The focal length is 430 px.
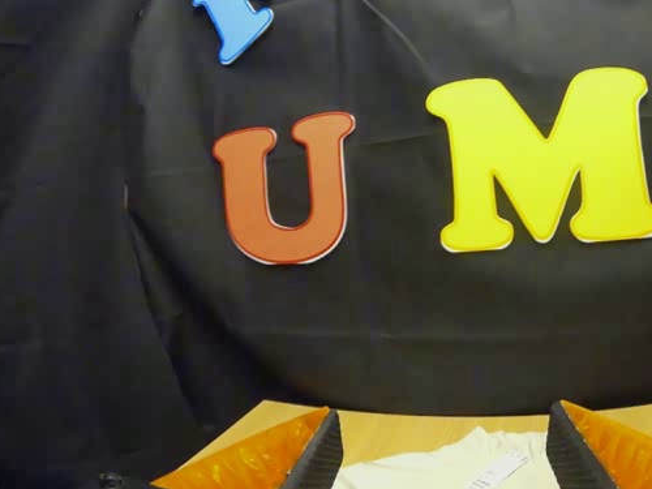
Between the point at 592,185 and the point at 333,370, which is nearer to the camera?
the point at 592,185

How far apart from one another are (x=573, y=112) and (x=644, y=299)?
34.9 cm

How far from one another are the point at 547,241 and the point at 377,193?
0.286 meters

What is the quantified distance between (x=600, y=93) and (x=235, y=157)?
2.222ft

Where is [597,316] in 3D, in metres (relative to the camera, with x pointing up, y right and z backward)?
(-0.131, 0.408, -0.530)

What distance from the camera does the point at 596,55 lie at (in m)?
0.475

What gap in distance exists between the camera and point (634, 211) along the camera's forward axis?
47.7 centimetres

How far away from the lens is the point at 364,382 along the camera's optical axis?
73.7 centimetres

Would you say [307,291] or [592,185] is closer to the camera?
[592,185]

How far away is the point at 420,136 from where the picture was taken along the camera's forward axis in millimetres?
625

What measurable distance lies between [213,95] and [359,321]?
619mm

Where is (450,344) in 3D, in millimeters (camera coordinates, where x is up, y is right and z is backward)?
(-191, 199, -648)

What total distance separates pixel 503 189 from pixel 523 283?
166 millimetres

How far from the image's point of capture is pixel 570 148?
510 mm

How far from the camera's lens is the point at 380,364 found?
0.716m

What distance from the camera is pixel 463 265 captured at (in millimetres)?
617

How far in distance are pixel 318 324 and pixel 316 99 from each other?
0.465m

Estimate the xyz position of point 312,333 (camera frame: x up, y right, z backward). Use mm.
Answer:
(-187, -31, -772)

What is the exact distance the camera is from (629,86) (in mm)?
455

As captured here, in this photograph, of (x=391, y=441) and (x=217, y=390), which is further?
(x=217, y=390)

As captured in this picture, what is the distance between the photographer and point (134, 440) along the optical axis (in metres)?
0.874
